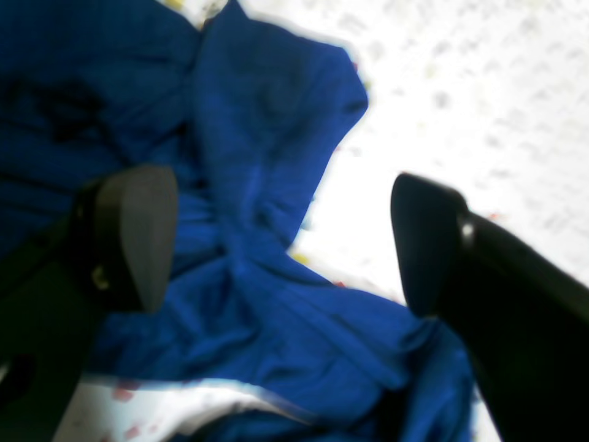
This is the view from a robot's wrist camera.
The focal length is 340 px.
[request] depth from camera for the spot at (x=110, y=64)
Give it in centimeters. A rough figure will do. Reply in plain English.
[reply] From the lens, the spot at (x=110, y=64) is about 19 centimeters away.
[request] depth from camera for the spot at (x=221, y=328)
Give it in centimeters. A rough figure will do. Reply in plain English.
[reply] From the lens, the spot at (x=221, y=328) is about 22 centimeters away.
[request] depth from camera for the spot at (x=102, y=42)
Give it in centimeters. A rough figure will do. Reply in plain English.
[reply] From the lens, the spot at (x=102, y=42) is about 19 centimeters away.
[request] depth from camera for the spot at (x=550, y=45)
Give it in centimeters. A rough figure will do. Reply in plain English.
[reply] From the lens, the spot at (x=550, y=45) is about 30 centimeters away.
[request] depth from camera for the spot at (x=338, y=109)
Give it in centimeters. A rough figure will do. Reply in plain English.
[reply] From the lens, the spot at (x=338, y=109) is about 24 centimeters away.
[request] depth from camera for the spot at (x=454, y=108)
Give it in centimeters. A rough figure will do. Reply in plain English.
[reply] From the lens, the spot at (x=454, y=108) is about 27 centimeters away.
